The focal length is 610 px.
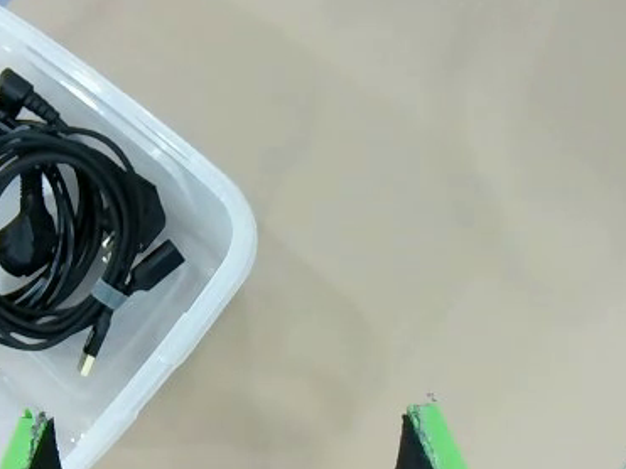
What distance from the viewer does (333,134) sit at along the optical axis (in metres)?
0.417

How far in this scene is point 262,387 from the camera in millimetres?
380

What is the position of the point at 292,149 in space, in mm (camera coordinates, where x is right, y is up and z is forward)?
(-13, 58, 415)

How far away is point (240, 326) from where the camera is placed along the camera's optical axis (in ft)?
1.278

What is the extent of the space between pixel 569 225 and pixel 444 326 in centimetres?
11.4

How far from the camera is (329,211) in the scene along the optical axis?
15.93 inches

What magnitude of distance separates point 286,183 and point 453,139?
0.119 metres

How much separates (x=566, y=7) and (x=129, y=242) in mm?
371

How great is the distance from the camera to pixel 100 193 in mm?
360

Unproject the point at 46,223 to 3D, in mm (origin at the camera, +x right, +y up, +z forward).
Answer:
(-167, 8, 359)

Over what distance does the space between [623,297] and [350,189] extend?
205mm

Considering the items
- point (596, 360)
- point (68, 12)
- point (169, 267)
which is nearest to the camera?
point (169, 267)

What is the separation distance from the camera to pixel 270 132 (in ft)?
1.373

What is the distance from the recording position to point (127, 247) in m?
0.344

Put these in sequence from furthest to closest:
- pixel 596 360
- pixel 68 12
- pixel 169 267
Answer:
pixel 68 12, pixel 596 360, pixel 169 267

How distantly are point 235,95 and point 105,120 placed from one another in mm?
110

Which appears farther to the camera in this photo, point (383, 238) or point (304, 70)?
point (304, 70)

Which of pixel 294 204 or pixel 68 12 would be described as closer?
pixel 294 204

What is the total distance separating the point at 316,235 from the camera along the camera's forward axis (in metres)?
0.401

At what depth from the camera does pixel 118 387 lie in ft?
1.242

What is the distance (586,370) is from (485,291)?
89 mm

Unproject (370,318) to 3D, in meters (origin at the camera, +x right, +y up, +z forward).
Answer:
(0.037, -0.053, 0.389)

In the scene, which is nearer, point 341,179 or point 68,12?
point 341,179
